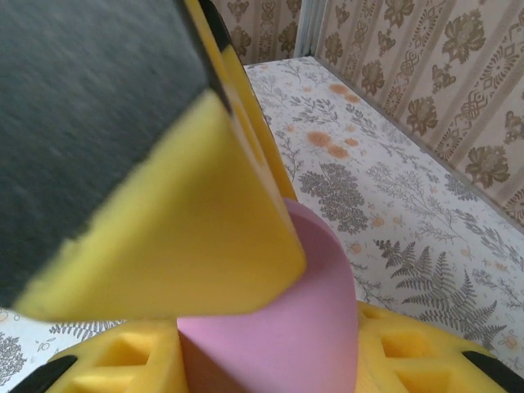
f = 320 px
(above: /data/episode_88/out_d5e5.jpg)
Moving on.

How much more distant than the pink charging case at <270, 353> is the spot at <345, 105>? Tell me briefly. About 54.2 cm.
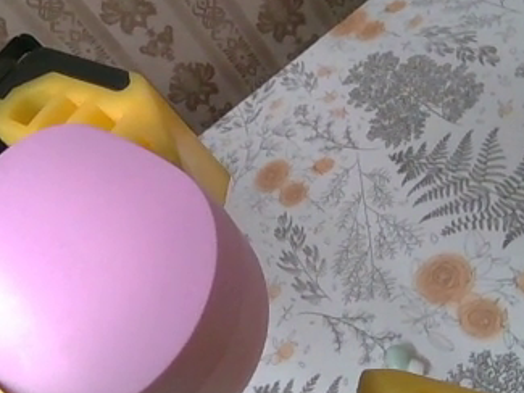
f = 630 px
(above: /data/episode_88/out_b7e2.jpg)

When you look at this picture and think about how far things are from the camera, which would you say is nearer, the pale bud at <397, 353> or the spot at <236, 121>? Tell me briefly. Closer: the pale bud at <397, 353>
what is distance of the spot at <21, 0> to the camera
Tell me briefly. The camera is 66.0 cm from the spot at <21, 0>.
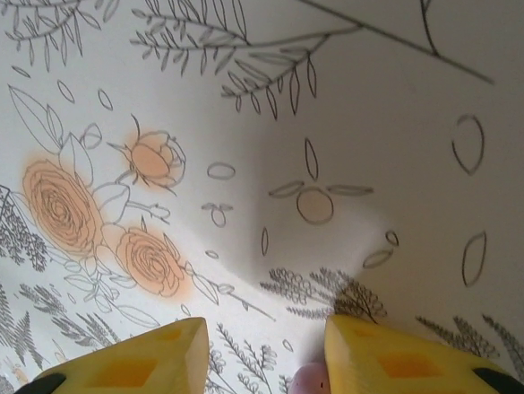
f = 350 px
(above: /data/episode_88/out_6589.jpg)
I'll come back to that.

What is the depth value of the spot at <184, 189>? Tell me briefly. About 9.8 cm from the camera.
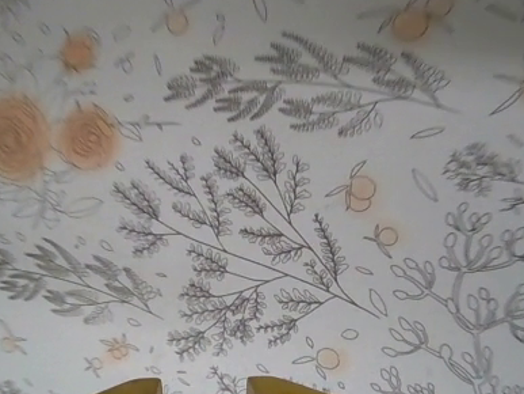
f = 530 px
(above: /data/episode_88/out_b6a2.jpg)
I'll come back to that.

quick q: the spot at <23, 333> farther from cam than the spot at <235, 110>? yes
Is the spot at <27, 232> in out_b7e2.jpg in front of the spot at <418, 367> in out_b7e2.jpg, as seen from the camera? yes
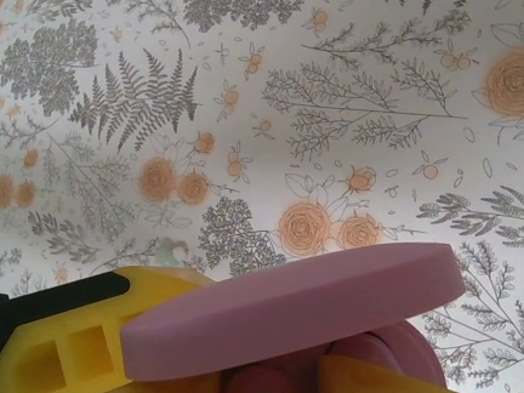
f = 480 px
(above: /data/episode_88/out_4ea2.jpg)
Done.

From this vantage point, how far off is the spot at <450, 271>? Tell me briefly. Around 7.1 cm.
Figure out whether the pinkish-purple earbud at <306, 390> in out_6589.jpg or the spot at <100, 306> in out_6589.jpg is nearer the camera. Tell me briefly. The pinkish-purple earbud at <306, 390> in out_6589.jpg is closer to the camera.
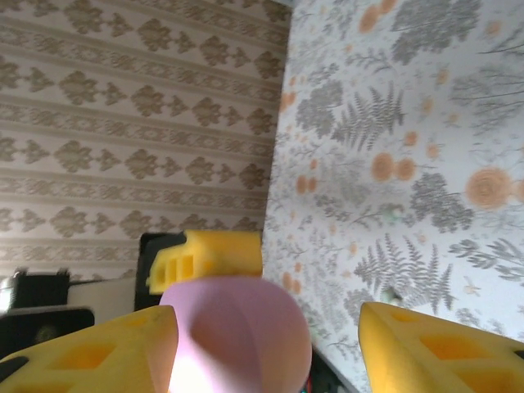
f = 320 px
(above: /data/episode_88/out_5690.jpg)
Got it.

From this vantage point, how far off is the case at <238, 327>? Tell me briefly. It's about 8.7 cm away.
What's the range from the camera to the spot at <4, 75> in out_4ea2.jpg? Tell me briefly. That's 54.6 cm.
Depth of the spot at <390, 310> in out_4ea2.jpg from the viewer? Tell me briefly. Looks like 6.5 cm.
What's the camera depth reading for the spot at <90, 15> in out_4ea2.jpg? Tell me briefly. I'd estimate 49.2 cm.
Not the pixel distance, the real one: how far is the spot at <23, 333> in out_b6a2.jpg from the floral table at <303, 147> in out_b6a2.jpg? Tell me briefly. Best guess: 16.7 cm.
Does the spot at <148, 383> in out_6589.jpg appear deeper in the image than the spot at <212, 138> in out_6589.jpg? no
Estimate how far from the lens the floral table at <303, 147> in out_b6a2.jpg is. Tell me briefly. Approximately 20.8 cm.
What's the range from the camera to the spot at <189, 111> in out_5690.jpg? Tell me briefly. 75.0 cm, roughly.
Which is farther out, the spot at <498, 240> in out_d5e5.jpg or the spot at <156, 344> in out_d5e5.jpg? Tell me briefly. The spot at <498, 240> in out_d5e5.jpg is the more distant one.
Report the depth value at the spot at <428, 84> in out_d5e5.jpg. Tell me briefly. 54.4 cm.
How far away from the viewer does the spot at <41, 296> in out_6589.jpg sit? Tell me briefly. It's roughly 16.5 cm from the lens.
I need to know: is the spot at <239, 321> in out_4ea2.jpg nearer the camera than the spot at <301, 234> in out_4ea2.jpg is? yes
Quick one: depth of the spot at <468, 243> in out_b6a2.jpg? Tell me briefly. The depth is 19.8 cm.
